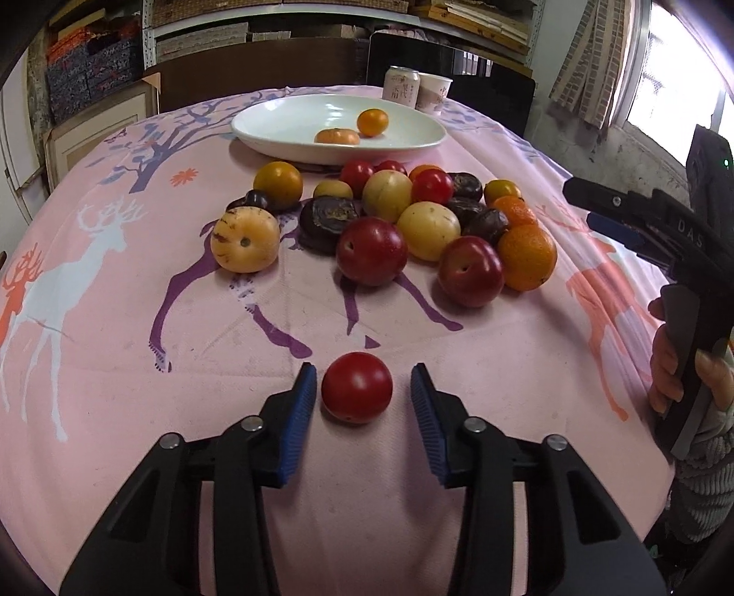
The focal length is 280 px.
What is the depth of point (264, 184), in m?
0.179
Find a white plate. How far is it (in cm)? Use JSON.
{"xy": [281, 129], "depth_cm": 30.3}
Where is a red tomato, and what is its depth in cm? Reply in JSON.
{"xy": [358, 381], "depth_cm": 10.6}
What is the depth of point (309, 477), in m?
0.099
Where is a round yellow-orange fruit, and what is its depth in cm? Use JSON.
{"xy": [246, 239], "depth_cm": 14.3}
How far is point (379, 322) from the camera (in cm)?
15.2
